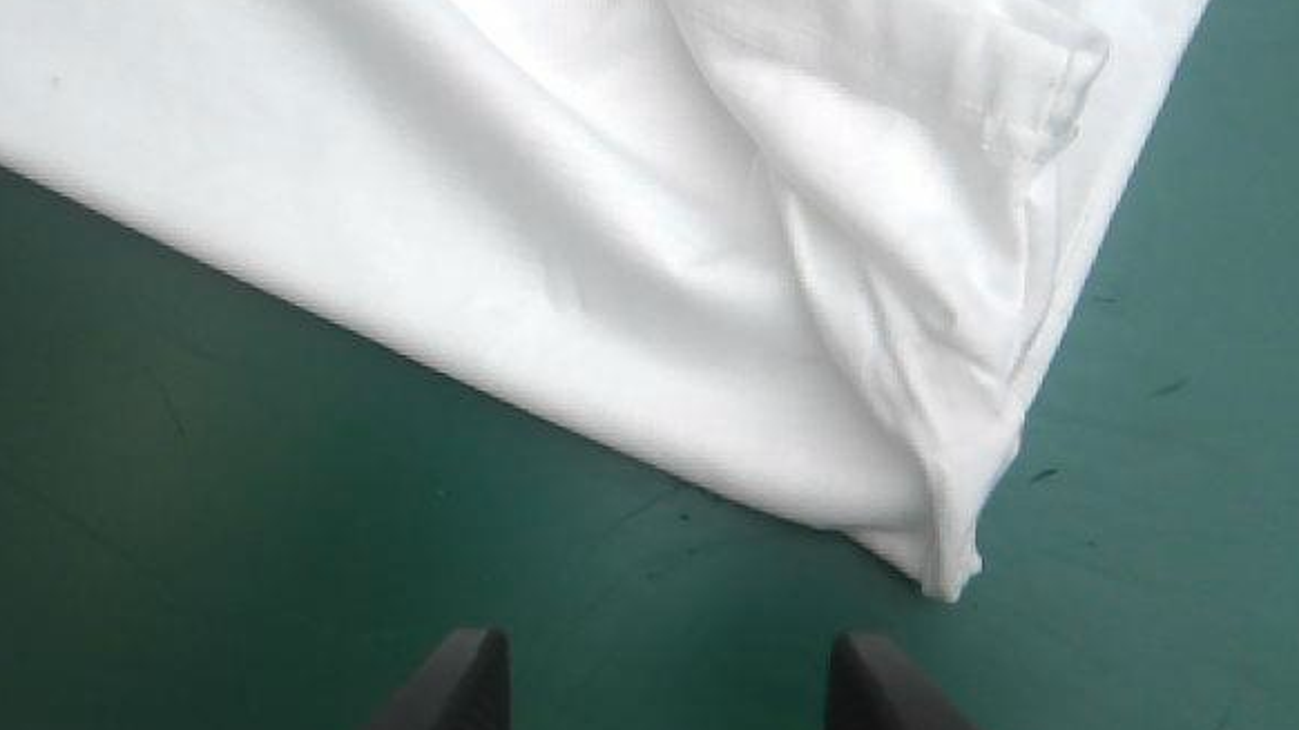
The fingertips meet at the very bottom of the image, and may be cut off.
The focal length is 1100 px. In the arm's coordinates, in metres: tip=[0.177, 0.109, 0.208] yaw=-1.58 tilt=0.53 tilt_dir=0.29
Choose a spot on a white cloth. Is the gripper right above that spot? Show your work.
White cloth: at (753, 206)
Where the gripper would land: (752, 644)
Gap right in the image ≈ 0.000 m
Gap up in the image ≈ 0.097 m
Image right, in the arm's axes = (cos(yaw), sin(yaw)) = (cos(-1.58), sin(-1.58)) = (-0.009, -1.000)
Image up, in the arm's axes = (-sin(yaw), cos(yaw)) = (1.000, -0.009)
Move = gap right × image right + gap up × image up = 0.000 × (-0.009, -1.000) + 0.097 × (1.000, -0.009) = (0.097, -0.001) m
New position = tip + move = (0.177, 0.109) + (0.097, -0.001) = (0.274, 0.108) m
Distance to move = √(0.097² + (-0.001)²) = 0.097 m
Lined up (within 0.02 m)? 0.097 ≥ 0.02, so no
